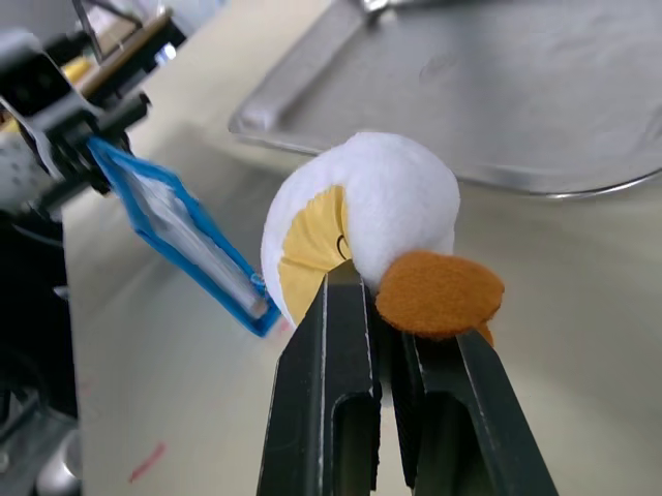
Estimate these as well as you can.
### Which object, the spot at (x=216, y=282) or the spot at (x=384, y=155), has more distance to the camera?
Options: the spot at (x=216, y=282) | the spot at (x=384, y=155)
the spot at (x=216, y=282)

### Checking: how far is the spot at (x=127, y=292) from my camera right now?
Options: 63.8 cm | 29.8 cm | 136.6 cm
29.8 cm

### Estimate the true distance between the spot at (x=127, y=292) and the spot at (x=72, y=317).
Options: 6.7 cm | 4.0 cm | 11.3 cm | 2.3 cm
6.7 cm

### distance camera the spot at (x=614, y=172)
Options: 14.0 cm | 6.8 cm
14.0 cm

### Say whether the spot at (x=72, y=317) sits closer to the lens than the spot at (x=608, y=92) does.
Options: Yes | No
No

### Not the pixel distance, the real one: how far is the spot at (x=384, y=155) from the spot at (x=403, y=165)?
0.8 cm

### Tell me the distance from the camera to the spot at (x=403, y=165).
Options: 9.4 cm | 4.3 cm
9.4 cm

